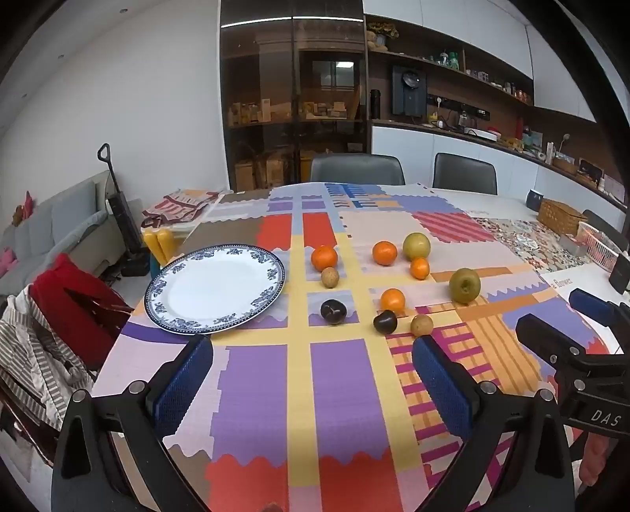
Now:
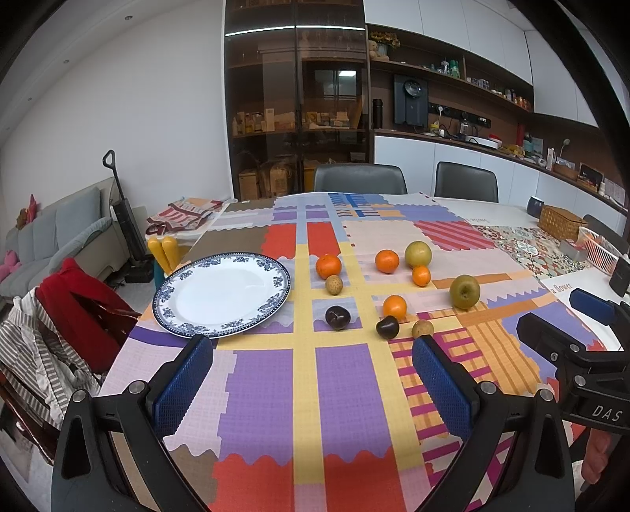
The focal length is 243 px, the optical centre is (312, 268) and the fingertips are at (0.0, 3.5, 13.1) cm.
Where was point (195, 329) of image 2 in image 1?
[187, 324]
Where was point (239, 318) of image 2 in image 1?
[232, 313]
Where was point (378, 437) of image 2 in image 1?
[376, 437]
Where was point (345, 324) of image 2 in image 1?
[341, 319]
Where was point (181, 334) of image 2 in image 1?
[172, 330]
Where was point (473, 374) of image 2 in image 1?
[473, 372]
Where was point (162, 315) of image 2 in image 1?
[153, 310]
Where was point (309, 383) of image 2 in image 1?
[303, 381]
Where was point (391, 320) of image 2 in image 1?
[389, 314]
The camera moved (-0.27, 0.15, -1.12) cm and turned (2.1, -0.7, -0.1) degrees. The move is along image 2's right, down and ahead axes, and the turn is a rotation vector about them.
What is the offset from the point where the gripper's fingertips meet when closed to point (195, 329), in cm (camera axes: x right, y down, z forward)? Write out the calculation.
In image 1: (187, 324)
Lens distortion: too large to triangulate
Depth by eye ≈ 27.2 cm
Right of the camera ≈ -14.6 cm
Down from the camera ≈ 7.6 cm
Offset = (right, down, depth) - fingertips = (-14.6, 7.6, 27.2) - (0.0, 3.5, 13.1) = (-14.6, 4.1, 14.1) cm
Between the fingers? no
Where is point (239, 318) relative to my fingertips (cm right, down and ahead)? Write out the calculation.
In image 1: (232, 313)
Lens distortion: small
With the camera's turn undone = (232, 313) rotated by (-2.1, 0.7, 0.1) degrees = (235, 322)
Parallax in x = 235 - 239 = -4 px, too small to triangulate
Depth by eye ≈ 29.8 cm
Right of the camera ≈ -9.3 cm
Down from the camera ≈ 6.5 cm
Offset = (right, down, depth) - fingertips = (-9.3, 6.5, 29.8) - (0.0, 3.5, 13.1) = (-9.3, 3.0, 16.7) cm
Between the fingers? no
